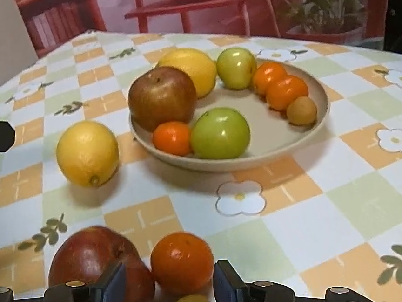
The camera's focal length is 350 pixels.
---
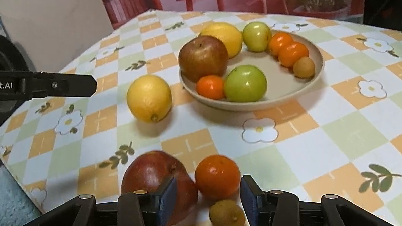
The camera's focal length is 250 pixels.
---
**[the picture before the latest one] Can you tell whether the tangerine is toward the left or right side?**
right

